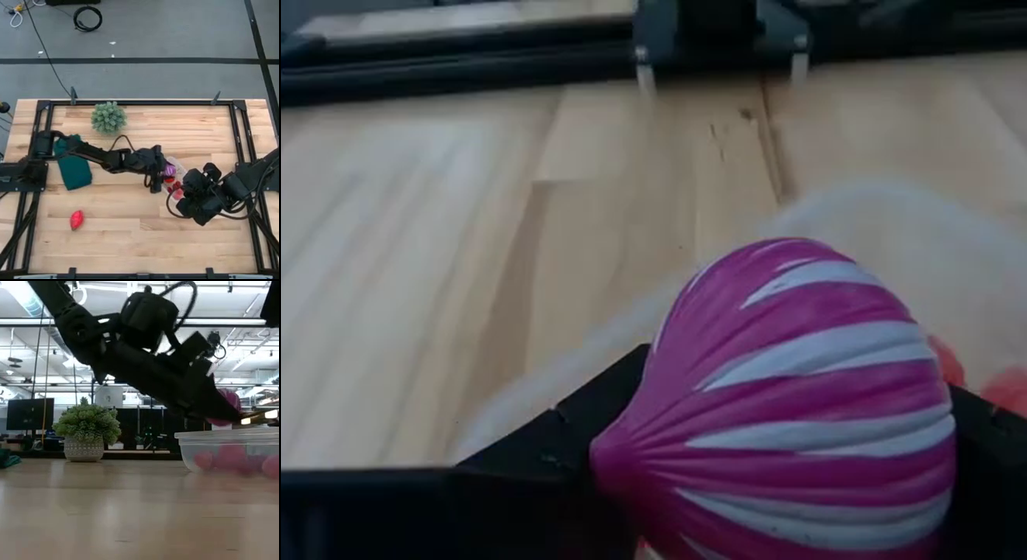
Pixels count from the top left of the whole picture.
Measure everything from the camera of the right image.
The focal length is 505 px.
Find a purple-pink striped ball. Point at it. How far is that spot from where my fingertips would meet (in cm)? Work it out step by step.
Where the fingertips would meet: pixel (756, 373), depth ≈ 11.0 cm
Purple-pink striped ball: pixel (777, 406), depth ≈ 6.5 cm
Ahead = object depth - fingertip depth = 6.5 - 11.0 = -4.5 cm
Right of the fingertips ≈ -0.1 cm
Down from the fingertips ≈ -0.3 cm
Straight-line distance = √(ahead² + right² + down²) = √((-4.5)² + (-0.1)² + (-0.3)²) = 4.5 cm
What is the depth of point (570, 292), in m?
0.23
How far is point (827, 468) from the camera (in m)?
0.06
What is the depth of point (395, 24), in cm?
47.0
